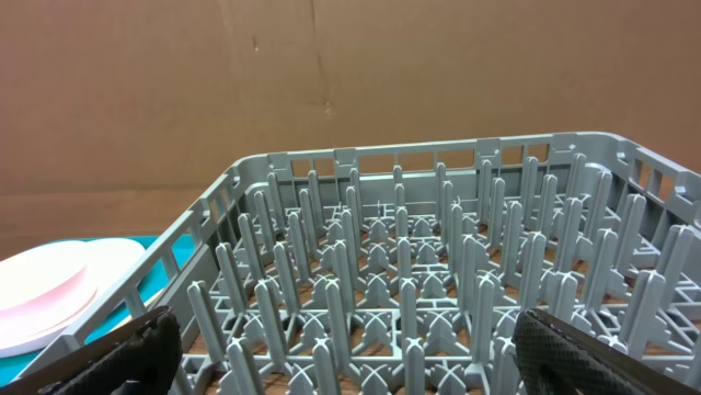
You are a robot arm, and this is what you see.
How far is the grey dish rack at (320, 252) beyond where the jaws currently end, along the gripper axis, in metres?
About 0.283 m.

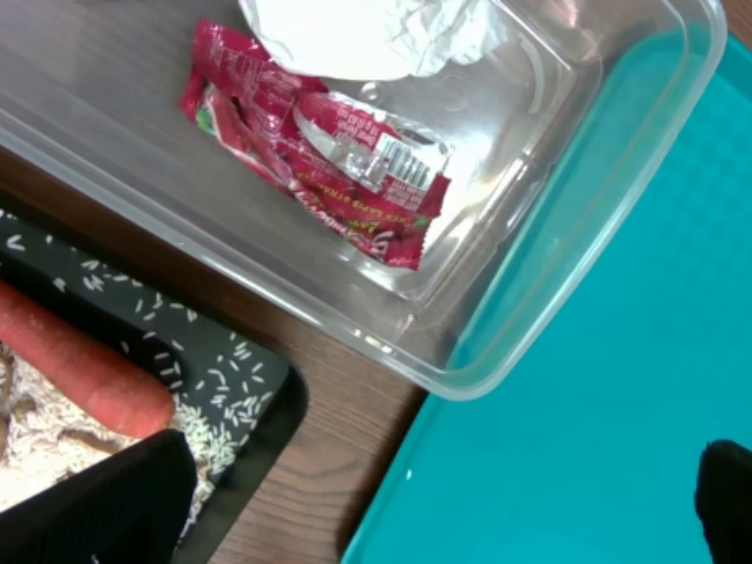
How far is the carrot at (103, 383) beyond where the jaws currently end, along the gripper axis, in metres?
About 0.125 m.

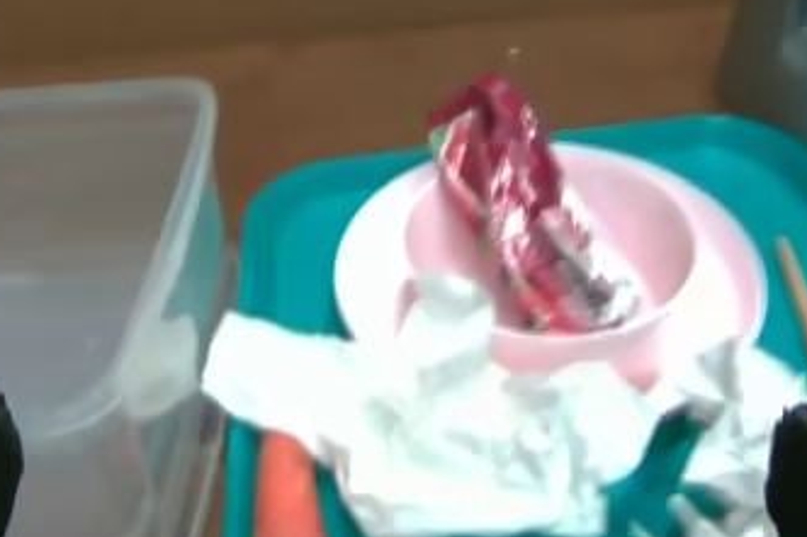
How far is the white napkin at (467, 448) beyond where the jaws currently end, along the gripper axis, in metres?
About 0.118 m.

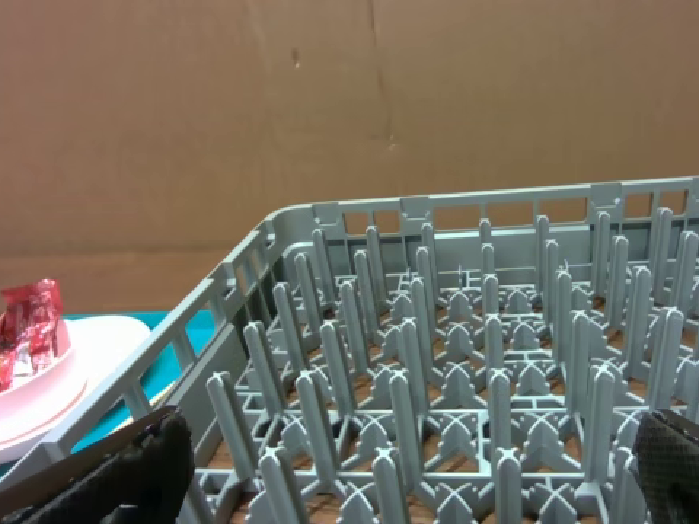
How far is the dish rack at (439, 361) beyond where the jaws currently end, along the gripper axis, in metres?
About 0.237 m.

